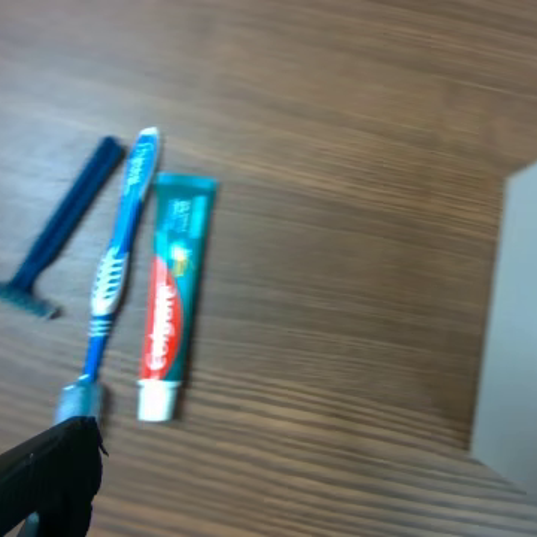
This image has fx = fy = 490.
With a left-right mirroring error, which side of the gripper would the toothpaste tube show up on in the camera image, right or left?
Right
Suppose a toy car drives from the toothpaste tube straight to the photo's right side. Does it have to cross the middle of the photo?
Yes
